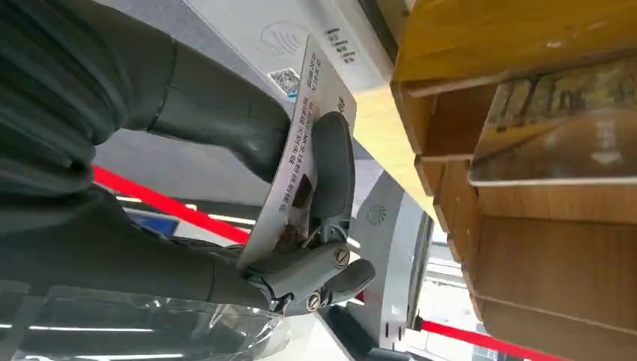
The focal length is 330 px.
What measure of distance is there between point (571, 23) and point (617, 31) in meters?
0.012

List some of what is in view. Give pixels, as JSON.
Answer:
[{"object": "white card", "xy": [297, 154]}, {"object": "flat white sensor", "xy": [300, 37]}]

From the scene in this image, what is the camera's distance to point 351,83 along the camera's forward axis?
0.624 ft

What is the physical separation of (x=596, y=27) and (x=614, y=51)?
0.40 inches

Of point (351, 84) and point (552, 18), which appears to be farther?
point (351, 84)

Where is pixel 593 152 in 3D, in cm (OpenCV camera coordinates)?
(5.9, -0.7, 6.9)

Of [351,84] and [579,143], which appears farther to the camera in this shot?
[351,84]

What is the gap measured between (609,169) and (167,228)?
5850 millimetres

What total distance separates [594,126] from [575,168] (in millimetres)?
14

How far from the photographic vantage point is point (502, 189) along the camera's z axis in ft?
0.614

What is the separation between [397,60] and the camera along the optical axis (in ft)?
0.430

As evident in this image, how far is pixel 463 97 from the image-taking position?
0.469ft

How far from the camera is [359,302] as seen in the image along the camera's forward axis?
119.2cm

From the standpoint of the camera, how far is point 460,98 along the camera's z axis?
144 millimetres

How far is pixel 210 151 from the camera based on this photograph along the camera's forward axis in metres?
2.802

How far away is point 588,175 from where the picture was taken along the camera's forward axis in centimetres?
6.6

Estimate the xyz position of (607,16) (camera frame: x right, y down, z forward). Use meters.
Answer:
(0.080, -0.046, 0.090)
